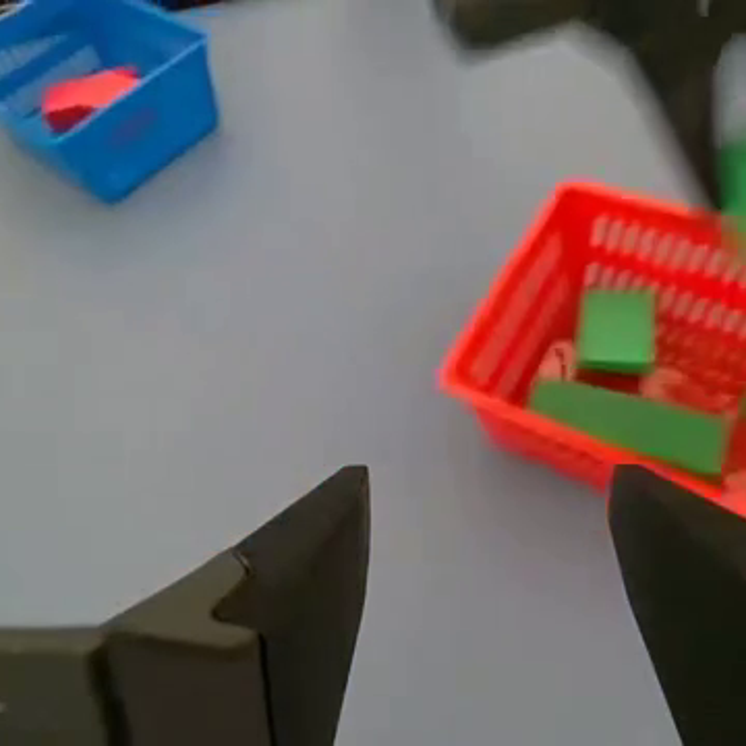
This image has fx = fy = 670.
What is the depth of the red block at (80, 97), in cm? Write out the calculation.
Real size ~ 6.2 cm
Opposite edges: (45, 115), (134, 71)
Size in pixels = sqrt((134 - 45)**2 + (115 - 71)**2) = 99 px
Distance from the camera = focal length * real size / size in pixels = 670 * 6.2 / 99 = 42.0 cm
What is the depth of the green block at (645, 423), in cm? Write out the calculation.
Real size ~ 7.4 cm
Opposite edges: (537, 387), (726, 450)
Size in pixels = sqrt((726 - 537)**2 + (450 - 387)**2) = 199 px
Distance from the camera = focal length * real size / size in pixels = 670 * 7.4 / 199 = 24.9 cm
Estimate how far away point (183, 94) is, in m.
0.386
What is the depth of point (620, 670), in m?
0.228
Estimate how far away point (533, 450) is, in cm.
25.8
